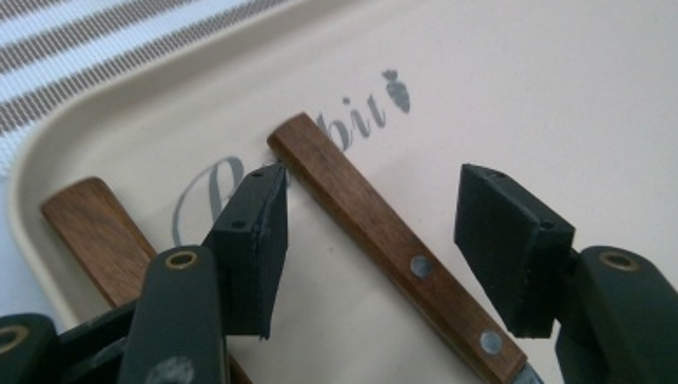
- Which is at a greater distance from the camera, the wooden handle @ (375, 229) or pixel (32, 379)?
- the wooden handle @ (375, 229)
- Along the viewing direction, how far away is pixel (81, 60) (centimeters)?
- roughly 13.2 centimeters
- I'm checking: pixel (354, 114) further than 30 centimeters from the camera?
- no
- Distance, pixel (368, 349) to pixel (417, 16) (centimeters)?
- roughly 13.7 centimeters
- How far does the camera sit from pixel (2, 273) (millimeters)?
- roughly 101 millimeters
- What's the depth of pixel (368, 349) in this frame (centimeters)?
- roughly 10.8 centimeters
